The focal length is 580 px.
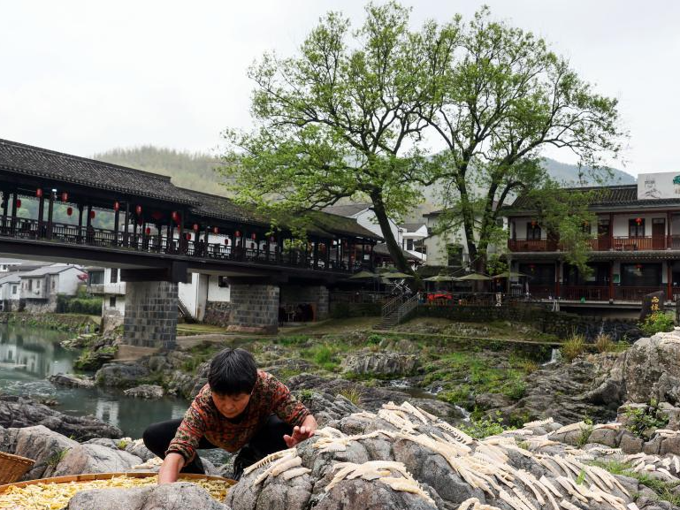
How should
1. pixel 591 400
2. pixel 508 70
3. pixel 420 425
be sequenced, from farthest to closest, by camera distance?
pixel 508 70
pixel 591 400
pixel 420 425

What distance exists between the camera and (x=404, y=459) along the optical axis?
4035mm

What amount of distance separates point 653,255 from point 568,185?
28.2 ft

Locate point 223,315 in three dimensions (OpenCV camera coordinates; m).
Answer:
(-8.02, 4.15, 40.03)

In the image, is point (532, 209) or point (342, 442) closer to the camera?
point (342, 442)

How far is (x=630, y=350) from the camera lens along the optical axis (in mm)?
12424

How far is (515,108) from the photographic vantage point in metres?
27.6

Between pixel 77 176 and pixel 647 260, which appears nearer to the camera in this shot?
pixel 77 176

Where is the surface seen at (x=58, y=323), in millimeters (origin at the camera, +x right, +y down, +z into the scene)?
(-24376, 6003, 50965)

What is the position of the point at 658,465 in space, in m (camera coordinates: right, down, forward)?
(4.11, 2.71, 7.23)

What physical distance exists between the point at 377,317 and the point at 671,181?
59.4 feet

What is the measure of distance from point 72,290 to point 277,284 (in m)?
33.6

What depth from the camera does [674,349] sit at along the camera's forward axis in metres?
11.1

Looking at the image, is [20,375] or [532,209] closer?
[20,375]

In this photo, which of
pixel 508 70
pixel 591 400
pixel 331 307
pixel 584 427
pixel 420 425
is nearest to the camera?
pixel 420 425

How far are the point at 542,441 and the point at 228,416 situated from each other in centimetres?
541

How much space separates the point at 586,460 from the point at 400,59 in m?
24.8

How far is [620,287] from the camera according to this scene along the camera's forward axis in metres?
30.4

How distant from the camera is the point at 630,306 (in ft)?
97.4

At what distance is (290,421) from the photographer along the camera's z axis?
4341 mm

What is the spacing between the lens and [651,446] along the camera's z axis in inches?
347

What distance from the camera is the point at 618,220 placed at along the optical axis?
106 feet

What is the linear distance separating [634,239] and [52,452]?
3113 cm
